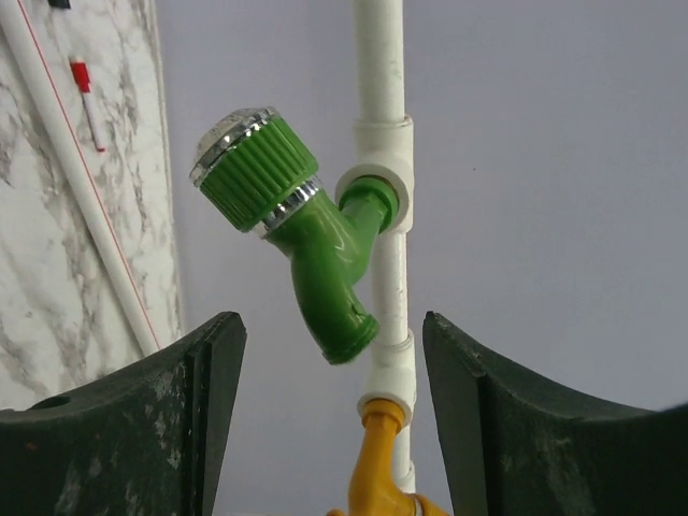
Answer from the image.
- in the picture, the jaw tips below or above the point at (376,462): Above
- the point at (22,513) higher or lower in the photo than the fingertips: Lower
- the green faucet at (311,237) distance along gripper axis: 14 mm
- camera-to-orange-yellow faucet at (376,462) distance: 244 mm
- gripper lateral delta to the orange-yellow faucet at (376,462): Right by 23 mm
